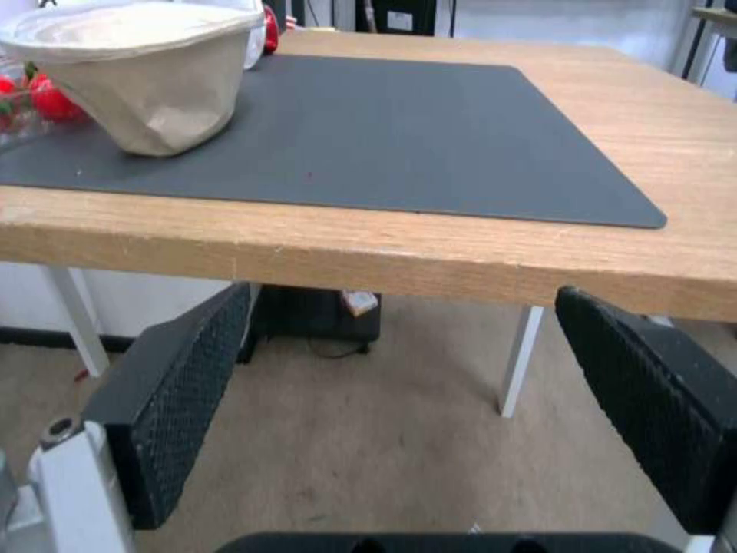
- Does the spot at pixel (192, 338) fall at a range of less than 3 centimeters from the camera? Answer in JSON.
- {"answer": false}
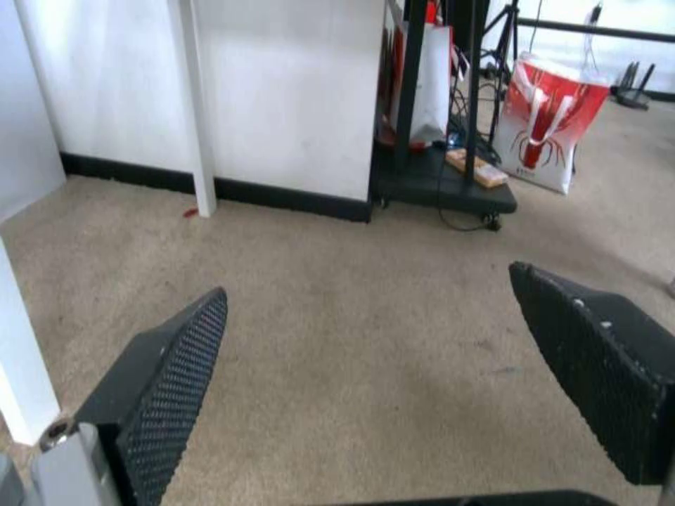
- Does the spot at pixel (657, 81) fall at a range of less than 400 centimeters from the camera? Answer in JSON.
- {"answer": true}
